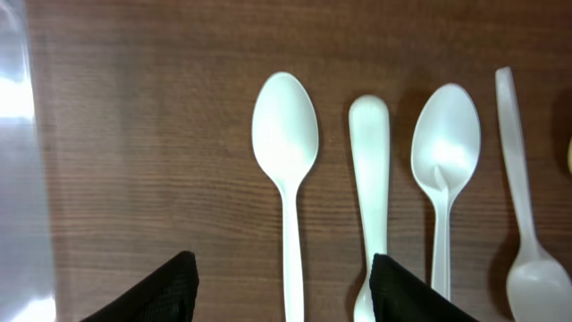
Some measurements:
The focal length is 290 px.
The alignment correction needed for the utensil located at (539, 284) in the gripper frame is 147 mm to the right and 63 mm down.
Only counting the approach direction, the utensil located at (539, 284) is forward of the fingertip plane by 50 mm.
